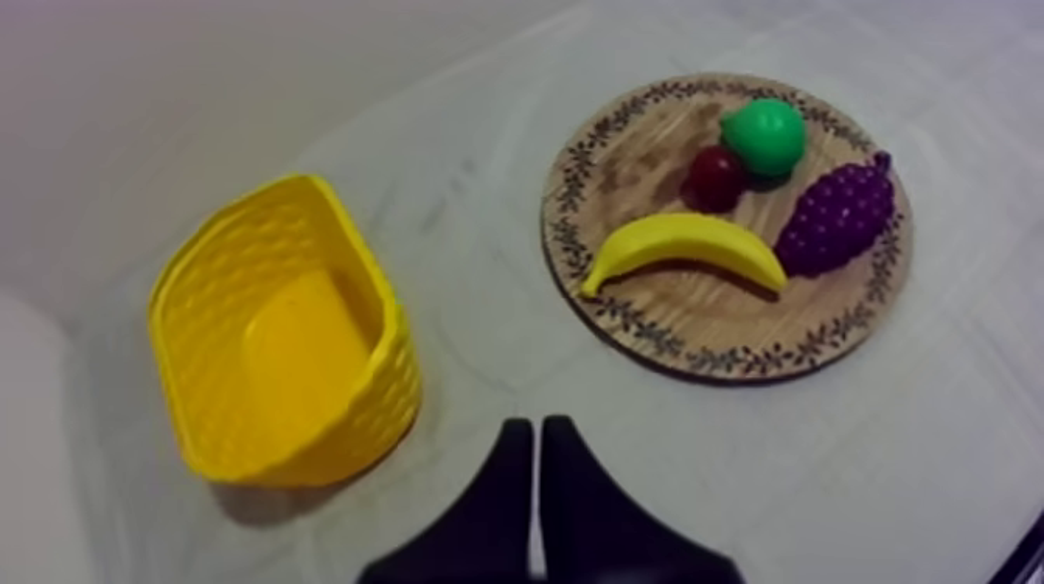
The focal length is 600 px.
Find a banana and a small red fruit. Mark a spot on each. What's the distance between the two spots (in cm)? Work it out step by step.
Banana: at (671, 236), depth ≈ 43.8 cm
Small red fruit: at (715, 184), depth ≈ 45.4 cm
Difference across the image ≈ 6.1 cm
Depth difference = 45.4 − 43.8 = 1.6 cm
Straight-line distance = √(difference across the image² + depth difference²) = √(6.1² + 1.6²) = 6.3 cm
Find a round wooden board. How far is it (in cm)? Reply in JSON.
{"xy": [687, 320], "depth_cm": 43.5}
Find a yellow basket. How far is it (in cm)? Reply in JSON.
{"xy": [285, 347], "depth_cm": 50.5}
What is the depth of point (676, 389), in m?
0.418
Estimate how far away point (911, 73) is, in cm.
49.8
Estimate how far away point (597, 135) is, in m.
0.538
